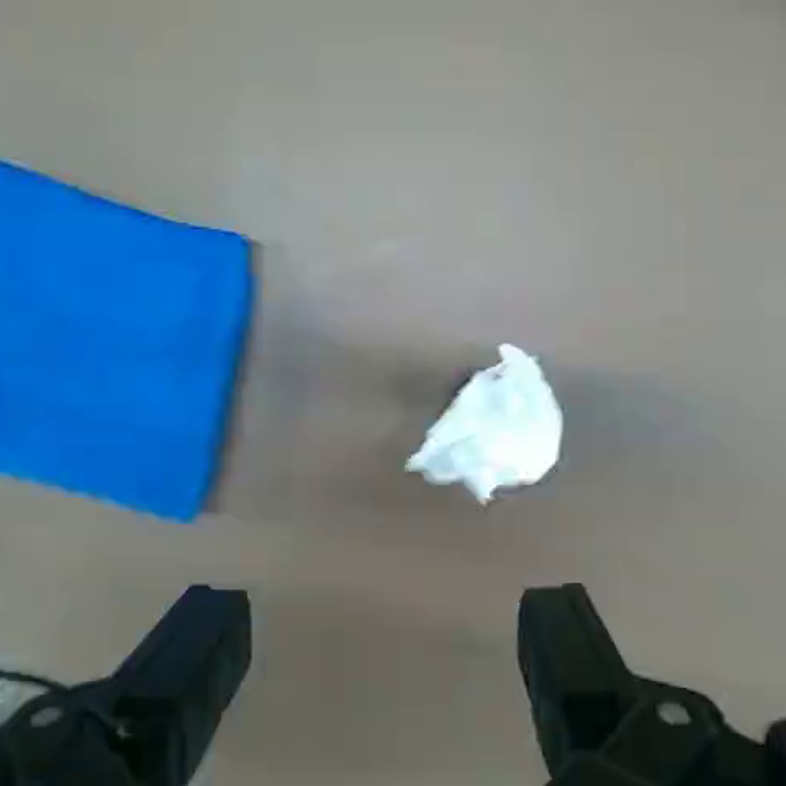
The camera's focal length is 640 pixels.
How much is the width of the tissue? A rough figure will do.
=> roughly 7 cm
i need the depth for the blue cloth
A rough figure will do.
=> roughly 38 cm
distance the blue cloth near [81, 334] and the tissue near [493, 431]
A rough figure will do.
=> roughly 26 cm
